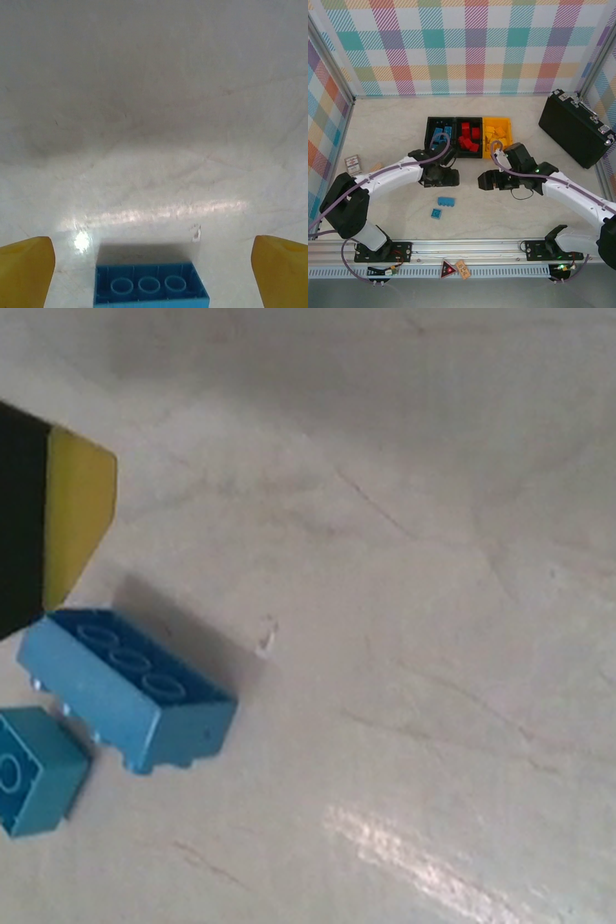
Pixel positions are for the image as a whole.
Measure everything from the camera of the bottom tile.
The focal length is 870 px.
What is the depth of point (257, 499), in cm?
24.9
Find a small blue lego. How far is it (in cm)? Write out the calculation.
Position in the image: (29, 772)
Opposite edges: (1, 824), (54, 718)
Apparent size = √((54 − 1)² + (824 − 718)²) = 119 px
Physical size ≈ 3.9 cm
Distance = focal length × physical size / apparent size = 870 × 3.9 / 119 = 28.5 cm
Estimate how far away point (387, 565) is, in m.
0.22
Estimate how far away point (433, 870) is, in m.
0.22
